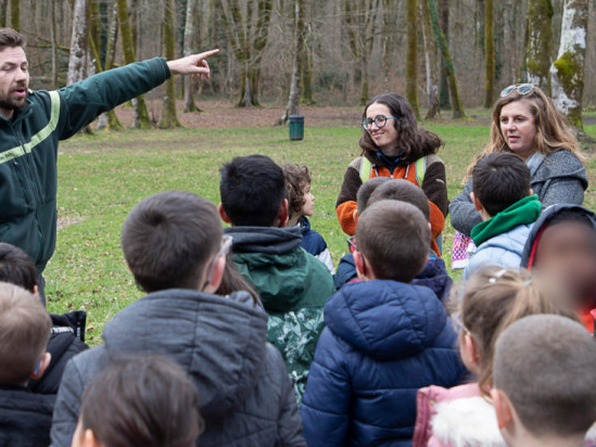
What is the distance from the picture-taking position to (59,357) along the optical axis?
2.70 metres

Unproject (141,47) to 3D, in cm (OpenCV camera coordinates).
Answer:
(-652, -737, 3829)

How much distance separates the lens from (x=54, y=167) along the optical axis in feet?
14.6

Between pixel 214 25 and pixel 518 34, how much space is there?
1475 cm

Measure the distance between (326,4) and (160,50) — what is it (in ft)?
26.5

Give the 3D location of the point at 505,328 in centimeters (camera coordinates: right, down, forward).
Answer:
(48, 24, 232)

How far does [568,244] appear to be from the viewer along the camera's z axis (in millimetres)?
3641

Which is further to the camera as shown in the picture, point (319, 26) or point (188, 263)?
point (319, 26)

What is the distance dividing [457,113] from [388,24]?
28.3ft

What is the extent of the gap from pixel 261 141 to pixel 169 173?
24.8 ft

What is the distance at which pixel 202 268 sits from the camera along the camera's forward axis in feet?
8.04

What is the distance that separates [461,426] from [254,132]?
24.4 metres

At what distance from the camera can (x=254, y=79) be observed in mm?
38145

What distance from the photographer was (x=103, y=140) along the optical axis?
2316 centimetres

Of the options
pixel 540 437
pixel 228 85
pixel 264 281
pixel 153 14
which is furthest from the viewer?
pixel 228 85

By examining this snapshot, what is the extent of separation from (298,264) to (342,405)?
2.07 ft

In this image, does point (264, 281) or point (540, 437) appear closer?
point (540, 437)

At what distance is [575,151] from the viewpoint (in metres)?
4.79

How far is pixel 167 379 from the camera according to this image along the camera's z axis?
6.15 feet

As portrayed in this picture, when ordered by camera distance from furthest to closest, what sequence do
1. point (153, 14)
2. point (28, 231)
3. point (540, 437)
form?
point (153, 14) → point (28, 231) → point (540, 437)

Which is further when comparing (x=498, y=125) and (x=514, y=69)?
(x=514, y=69)

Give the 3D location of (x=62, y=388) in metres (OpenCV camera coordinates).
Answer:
(-0.58, 0.41, 2.28)

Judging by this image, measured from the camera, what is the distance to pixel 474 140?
22843mm
